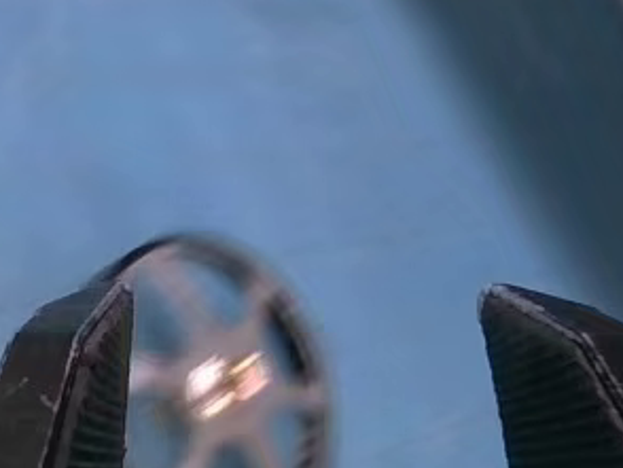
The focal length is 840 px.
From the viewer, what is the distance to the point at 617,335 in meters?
0.085

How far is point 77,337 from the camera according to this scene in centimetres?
7.9

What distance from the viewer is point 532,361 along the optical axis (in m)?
0.093

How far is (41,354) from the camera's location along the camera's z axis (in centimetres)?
7.6

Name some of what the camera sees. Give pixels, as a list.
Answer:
- spoked rotor [223,394]

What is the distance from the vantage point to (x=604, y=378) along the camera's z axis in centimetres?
7.9

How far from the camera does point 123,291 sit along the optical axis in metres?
0.096
